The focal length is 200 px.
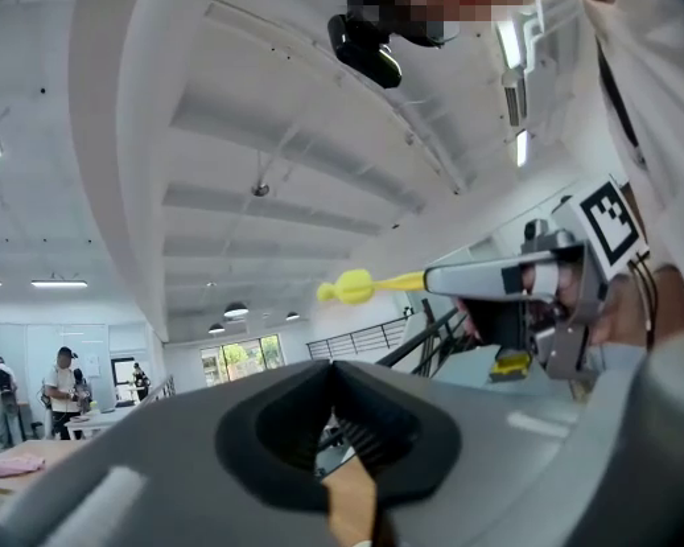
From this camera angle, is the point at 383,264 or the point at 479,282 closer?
the point at 479,282

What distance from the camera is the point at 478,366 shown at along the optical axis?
3.747ft

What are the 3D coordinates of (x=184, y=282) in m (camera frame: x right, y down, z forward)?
(-3.882, 0.261, 4.126)

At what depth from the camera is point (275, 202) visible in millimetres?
3410

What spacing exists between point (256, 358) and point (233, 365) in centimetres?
82.8

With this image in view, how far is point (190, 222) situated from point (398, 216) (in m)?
5.058

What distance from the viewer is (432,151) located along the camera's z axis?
2.821m

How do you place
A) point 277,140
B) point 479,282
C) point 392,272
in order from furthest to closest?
point 392,272, point 277,140, point 479,282

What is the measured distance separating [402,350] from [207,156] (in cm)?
304.2

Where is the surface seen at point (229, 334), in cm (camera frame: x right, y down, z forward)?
(-364.6, 205.5, 585.1)

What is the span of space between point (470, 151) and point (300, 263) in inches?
197.09

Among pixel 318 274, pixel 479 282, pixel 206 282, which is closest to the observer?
pixel 479 282

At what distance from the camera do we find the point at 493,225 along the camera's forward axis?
4144 millimetres

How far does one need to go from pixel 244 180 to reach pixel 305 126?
124.5 centimetres

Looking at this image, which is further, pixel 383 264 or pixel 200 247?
pixel 383 264

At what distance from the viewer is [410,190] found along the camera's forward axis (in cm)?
426.9

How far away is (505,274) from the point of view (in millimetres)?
131

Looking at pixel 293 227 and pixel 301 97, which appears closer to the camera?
pixel 301 97

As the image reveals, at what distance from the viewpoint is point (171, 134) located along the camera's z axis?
1.473 metres

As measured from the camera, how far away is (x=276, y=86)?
58.28 inches

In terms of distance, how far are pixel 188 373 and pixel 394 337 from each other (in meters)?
6.473

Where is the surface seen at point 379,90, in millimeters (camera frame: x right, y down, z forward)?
(439, -1954, 1663)

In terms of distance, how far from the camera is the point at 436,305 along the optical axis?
19.797ft
